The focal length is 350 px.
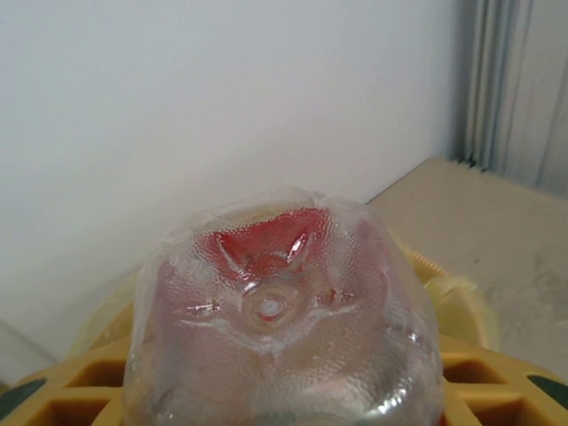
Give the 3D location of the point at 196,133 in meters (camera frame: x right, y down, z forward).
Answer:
(-0.121, -0.111, 0.498)

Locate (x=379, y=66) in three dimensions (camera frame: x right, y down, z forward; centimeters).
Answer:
(17.9, -26.2, 62.4)

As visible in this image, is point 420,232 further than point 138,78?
Yes

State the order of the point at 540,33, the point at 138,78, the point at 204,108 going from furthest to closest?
the point at 540,33, the point at 204,108, the point at 138,78

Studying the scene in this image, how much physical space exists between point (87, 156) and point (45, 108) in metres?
0.070

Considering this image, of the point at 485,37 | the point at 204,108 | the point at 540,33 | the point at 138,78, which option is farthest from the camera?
the point at 485,37

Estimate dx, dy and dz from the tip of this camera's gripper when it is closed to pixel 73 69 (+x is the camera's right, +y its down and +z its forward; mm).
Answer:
(-235, -194, 293)

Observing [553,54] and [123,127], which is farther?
[553,54]

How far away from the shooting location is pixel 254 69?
19.75 inches

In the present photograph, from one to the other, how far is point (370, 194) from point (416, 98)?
222 mm

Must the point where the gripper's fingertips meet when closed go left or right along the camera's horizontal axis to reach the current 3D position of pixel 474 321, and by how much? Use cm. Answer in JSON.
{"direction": "right", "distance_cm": 11.4}

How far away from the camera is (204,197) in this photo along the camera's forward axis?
0.550 m

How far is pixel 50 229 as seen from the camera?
449 millimetres

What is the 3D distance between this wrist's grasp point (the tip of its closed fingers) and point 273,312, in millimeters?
28

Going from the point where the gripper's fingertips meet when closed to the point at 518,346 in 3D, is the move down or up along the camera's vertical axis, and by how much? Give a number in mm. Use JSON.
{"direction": "down", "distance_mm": 150}

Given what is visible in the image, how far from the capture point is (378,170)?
749mm

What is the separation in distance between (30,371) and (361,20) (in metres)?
0.756

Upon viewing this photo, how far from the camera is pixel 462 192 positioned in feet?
2.336

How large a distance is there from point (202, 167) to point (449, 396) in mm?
502

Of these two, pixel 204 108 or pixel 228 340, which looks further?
pixel 204 108

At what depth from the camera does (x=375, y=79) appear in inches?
24.94

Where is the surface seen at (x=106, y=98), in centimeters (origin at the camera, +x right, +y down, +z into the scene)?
(-21.1, -13.6, 41.8)

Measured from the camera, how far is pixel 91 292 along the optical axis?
51.8 cm

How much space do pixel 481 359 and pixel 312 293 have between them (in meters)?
0.035

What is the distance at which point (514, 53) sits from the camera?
63.2cm

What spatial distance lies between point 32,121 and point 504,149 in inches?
33.50

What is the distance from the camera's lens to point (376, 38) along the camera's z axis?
59.4 centimetres
